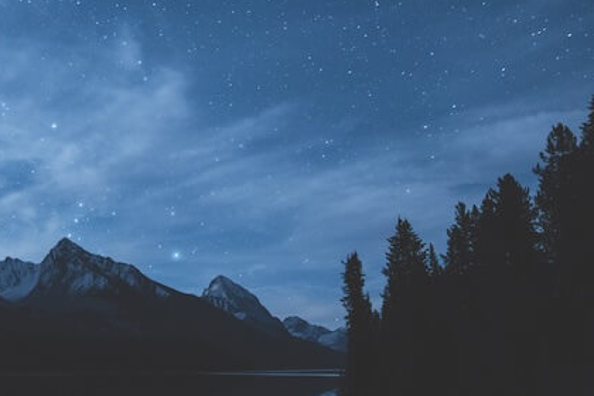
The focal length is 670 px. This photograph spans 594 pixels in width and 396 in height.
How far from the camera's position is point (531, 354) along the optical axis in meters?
54.1

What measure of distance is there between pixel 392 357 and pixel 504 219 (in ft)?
69.6

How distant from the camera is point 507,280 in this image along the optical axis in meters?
56.7

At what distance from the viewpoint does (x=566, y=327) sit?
50.8 m

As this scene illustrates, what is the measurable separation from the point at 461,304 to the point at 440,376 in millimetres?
7044

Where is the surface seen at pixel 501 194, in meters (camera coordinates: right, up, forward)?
(15.78, 0.18, 60.27)

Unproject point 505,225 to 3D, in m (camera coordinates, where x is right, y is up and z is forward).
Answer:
(15.59, -2.28, 58.30)

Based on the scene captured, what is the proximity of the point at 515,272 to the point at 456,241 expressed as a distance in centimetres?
2143

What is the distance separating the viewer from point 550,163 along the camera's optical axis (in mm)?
53777

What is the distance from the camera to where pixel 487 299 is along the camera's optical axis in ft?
192

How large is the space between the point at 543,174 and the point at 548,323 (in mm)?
10394

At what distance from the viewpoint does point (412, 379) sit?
6542 centimetres

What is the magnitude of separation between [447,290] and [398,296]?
7.85m

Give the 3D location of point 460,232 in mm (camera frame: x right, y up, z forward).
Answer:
(16542, -3864, 78419)

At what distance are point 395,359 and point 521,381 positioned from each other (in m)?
18.7

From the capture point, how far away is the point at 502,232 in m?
58.5

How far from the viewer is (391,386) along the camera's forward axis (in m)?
72.7

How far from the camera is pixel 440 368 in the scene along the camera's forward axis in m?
64.9
